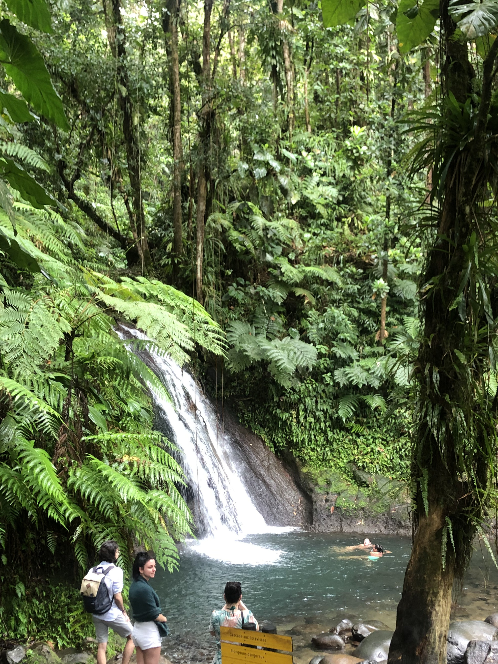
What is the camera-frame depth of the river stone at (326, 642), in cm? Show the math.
Edge pixels: (311, 640), (345, 644)
Physical size across the view ≈ 39.8 cm
Apparent size = √((345 − 311)² + (644 − 640)²) = 34 px
Focal length ≈ 620 px
Depth = focal length × physical size ÷ apparent size = 620 × 39.8 ÷ 34 = 725.8 cm
